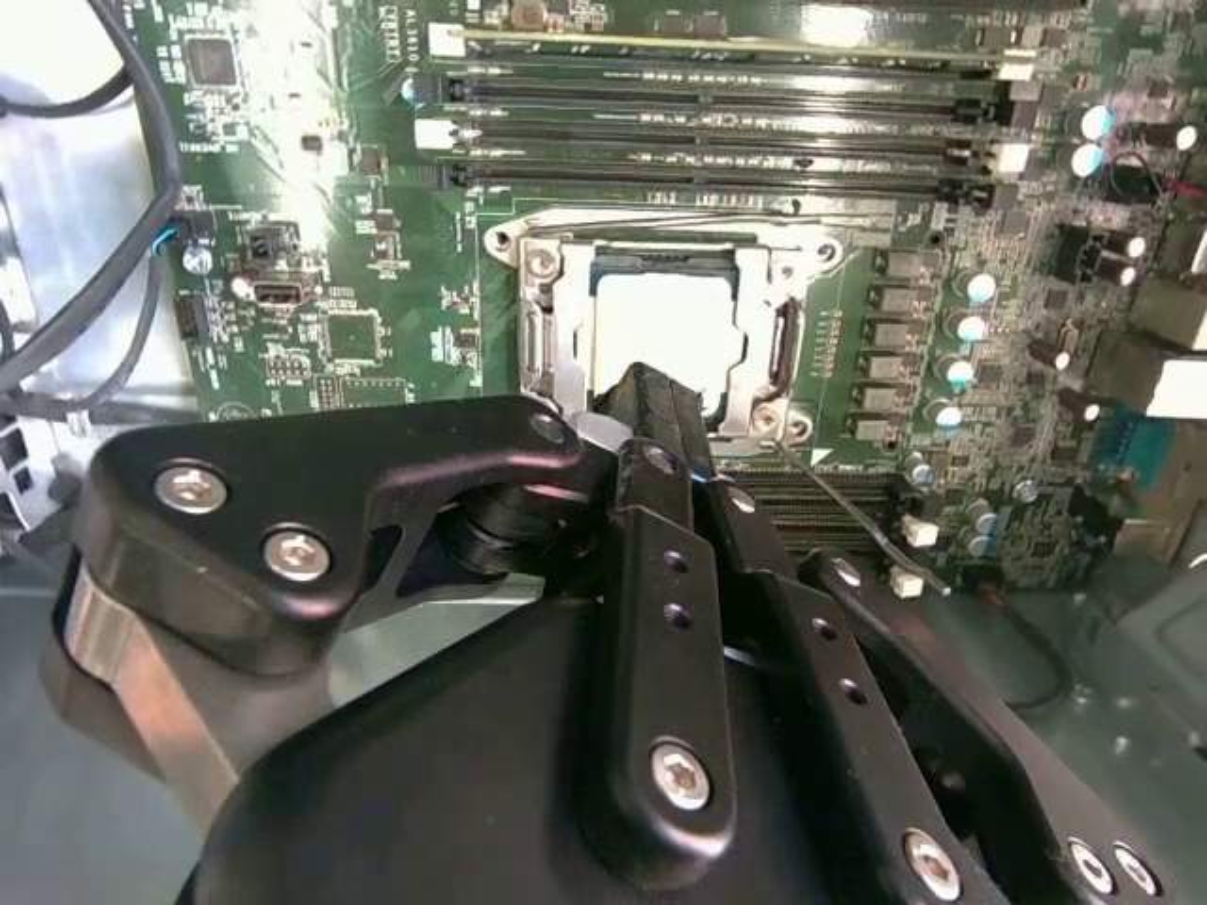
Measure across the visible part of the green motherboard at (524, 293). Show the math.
Actual size ≈ 28.9 cm
Edge pixels: (178, 293), (1134, 293)
Apparent size = 1134 − 178 = 956 px
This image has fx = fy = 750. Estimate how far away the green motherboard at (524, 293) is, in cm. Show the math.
Distance = focal length × actual size / apparent size = 750 × 28.9 / 956 = 22.7 cm
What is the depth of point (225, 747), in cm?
6.2
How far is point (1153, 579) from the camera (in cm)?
23.4
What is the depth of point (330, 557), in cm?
7.2
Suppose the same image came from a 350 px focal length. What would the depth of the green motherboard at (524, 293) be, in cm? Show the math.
Distance = focal length × actual size / apparent size = 350 × 28.9 / 956 = 10.6 cm
